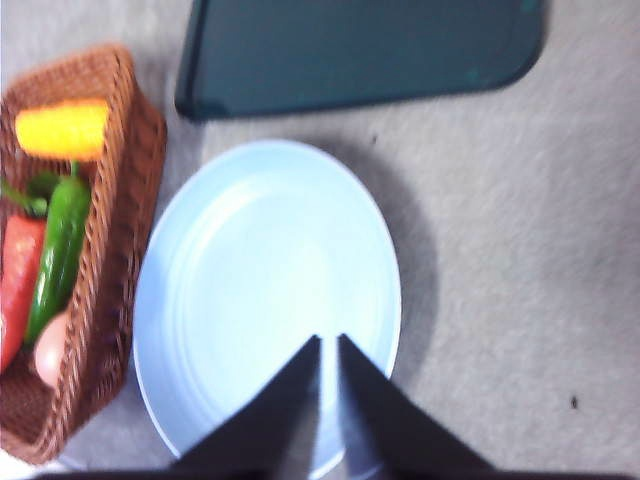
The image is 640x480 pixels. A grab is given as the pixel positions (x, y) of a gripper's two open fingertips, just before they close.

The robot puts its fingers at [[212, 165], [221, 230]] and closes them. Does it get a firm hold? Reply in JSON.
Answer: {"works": true}

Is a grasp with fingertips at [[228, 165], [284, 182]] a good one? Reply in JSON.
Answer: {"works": false, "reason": "slips"}

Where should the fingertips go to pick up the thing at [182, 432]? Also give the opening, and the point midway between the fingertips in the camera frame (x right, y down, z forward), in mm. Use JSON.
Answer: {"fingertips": [[270, 196], [280, 137]], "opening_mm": 39, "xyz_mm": [-34, -46, 290]}

